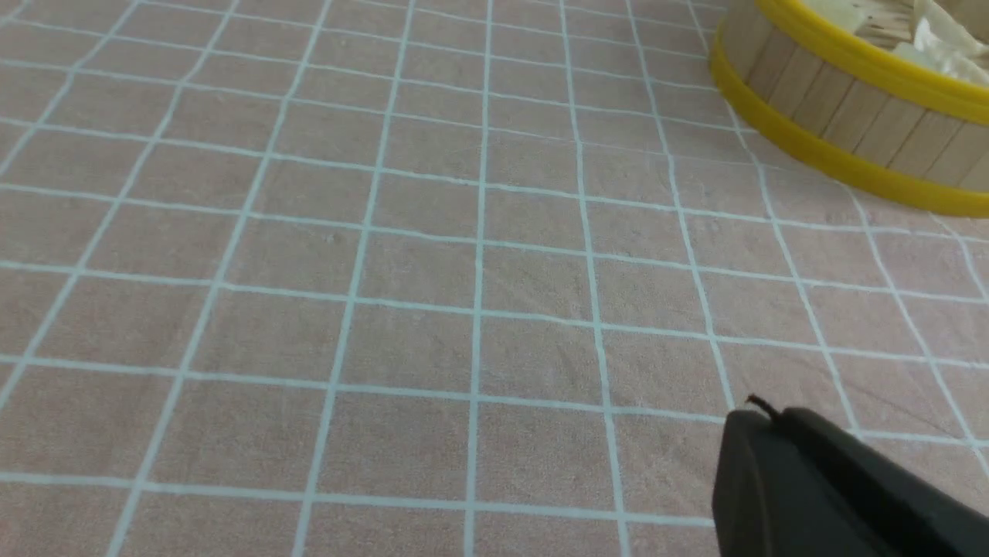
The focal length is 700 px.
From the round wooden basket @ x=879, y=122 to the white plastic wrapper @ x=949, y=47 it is 92 millimetres.
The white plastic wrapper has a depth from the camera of 390 millimetres.
